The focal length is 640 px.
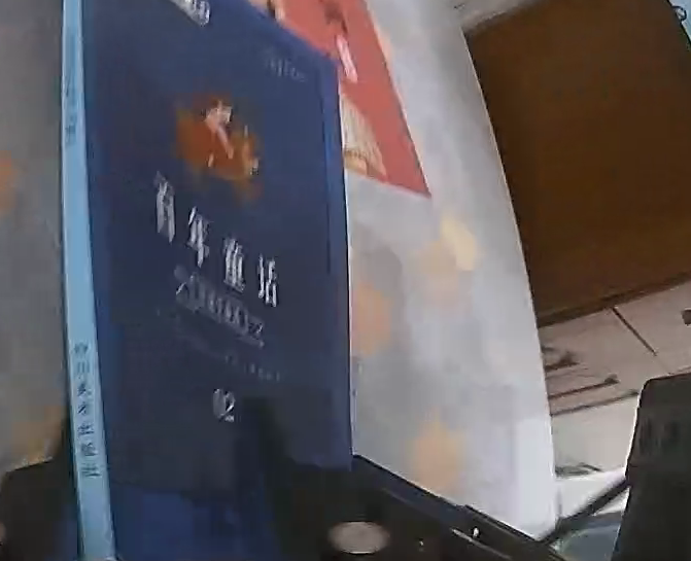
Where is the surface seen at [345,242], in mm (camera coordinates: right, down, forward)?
(0, -15, 261)

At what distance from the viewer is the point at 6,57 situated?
0.498 ft

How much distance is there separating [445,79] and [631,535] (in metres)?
0.40

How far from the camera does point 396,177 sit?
343 mm

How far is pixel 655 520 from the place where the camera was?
0.657 feet

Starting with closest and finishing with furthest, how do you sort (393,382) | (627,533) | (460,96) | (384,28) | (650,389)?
(627,533)
(650,389)
(393,382)
(384,28)
(460,96)

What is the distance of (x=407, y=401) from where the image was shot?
0.960ft

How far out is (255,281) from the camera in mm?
200

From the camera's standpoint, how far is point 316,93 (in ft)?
0.88

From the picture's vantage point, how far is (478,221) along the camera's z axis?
458mm

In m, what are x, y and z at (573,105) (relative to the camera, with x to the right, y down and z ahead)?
(0.250, -0.176, 0.627)

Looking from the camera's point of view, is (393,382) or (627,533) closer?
(627,533)

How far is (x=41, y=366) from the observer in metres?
0.14

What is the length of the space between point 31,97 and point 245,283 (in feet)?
0.28

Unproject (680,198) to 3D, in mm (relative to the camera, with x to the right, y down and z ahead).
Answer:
(324, -70, 539)

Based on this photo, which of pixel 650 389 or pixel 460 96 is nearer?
pixel 650 389

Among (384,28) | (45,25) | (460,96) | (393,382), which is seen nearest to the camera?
(45,25)

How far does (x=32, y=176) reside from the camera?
151 millimetres

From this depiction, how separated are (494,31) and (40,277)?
67.8 cm

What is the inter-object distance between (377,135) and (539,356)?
10.94 inches

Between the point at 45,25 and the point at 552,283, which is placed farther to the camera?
the point at 552,283

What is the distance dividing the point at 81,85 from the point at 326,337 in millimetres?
133

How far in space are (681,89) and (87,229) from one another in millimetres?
610
